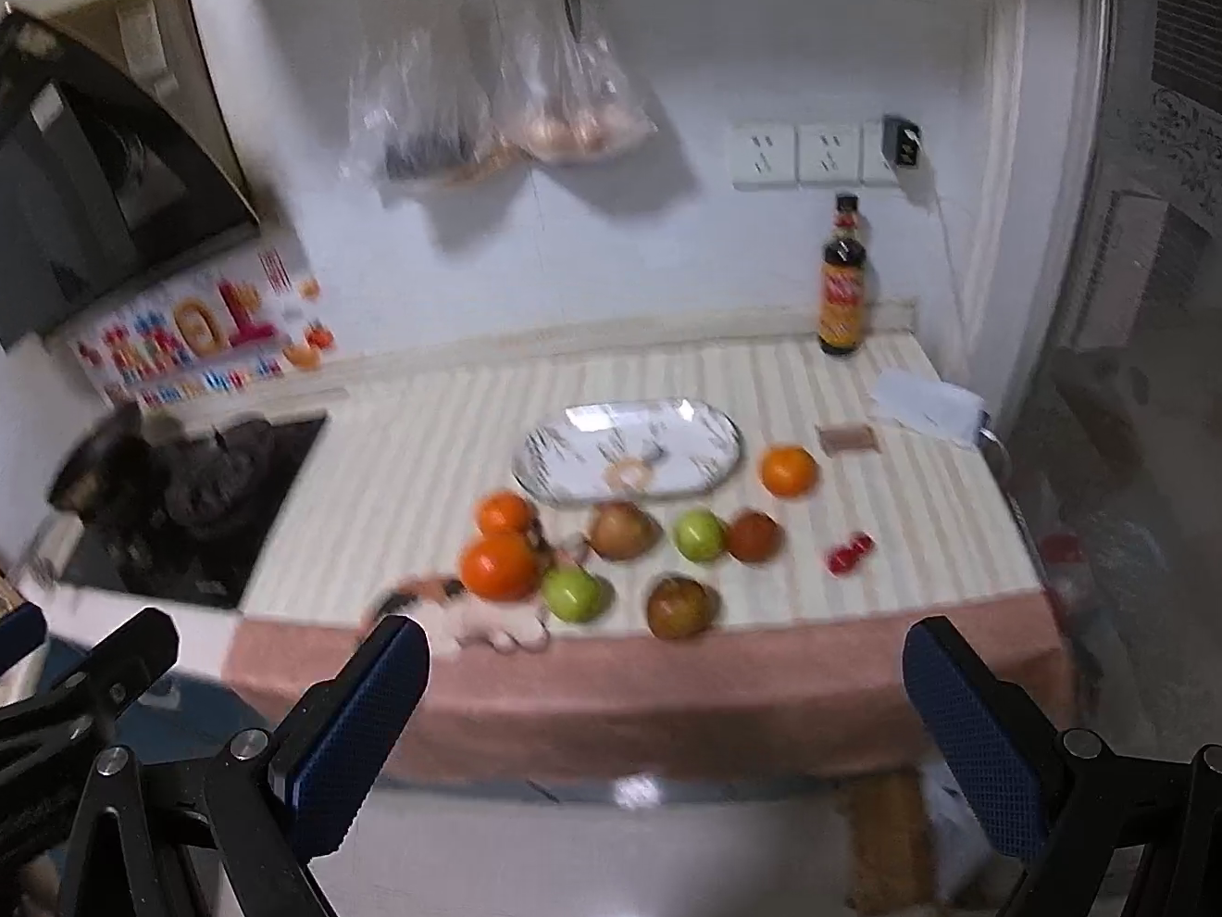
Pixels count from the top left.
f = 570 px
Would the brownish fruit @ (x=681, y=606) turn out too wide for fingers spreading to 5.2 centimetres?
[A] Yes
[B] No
[A] Yes
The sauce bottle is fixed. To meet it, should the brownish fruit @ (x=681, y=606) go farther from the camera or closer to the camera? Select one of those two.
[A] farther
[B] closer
[A] farther
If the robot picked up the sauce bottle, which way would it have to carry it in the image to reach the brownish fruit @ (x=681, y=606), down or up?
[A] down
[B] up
[A] down
